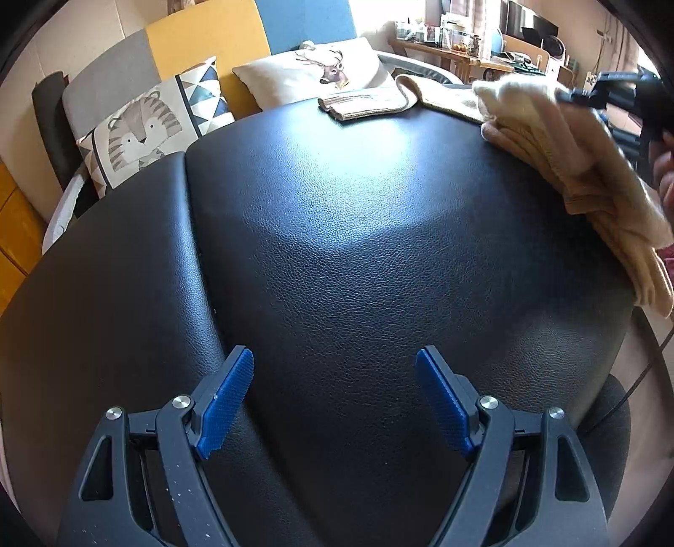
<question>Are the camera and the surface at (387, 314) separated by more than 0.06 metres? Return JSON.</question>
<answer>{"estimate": true}</answer>
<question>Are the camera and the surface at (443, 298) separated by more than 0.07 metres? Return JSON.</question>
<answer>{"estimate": true}</answer>
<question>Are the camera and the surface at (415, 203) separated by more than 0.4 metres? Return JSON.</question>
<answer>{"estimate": false}</answer>
